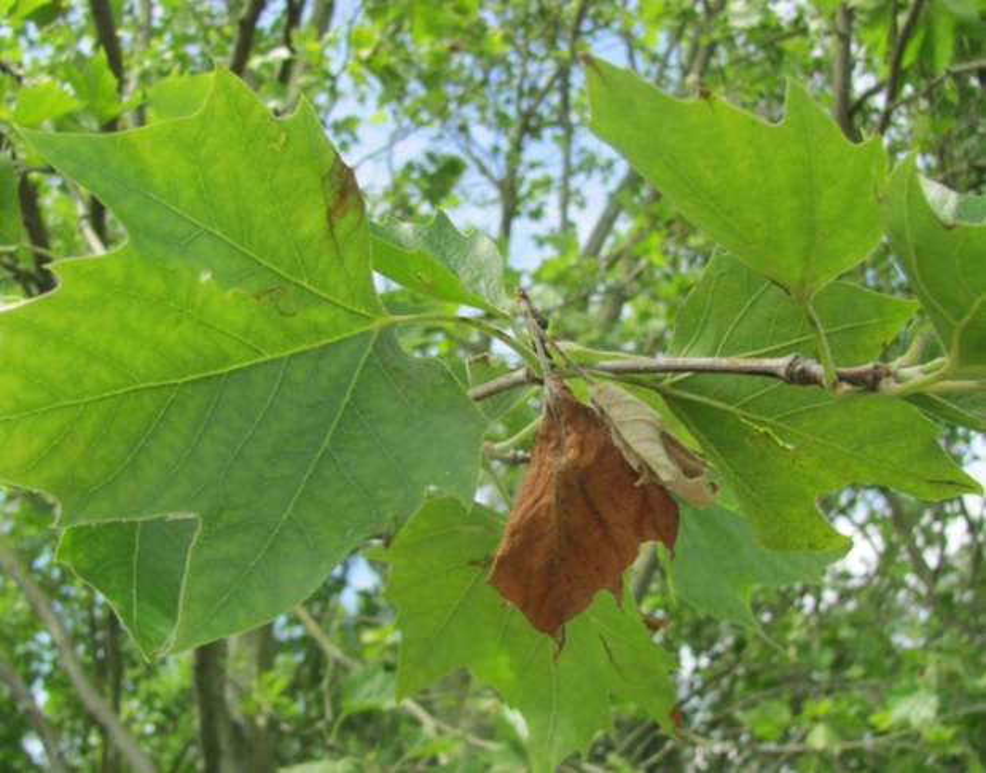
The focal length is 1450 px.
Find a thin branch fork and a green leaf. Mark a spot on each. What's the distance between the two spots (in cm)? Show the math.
Thin branch fork: at (711, 364), depth ≈ 49.5 cm
Green leaf: at (751, 174), depth ≈ 44.2 cm
Offset across the image ≈ 5.7 cm
Depth offset = 49.5 − 44.2 = 5.3 cm
Total distance = √(offset across the image² + depth offset²) = √(5.7² + 5.3²) = 7.8 cm
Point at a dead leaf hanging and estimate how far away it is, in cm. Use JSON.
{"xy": [577, 518], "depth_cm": 47.2}
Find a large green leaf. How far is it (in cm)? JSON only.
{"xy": [220, 378], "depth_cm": 48.6}
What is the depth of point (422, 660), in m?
0.64
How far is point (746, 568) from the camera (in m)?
0.67
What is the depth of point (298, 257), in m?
0.49
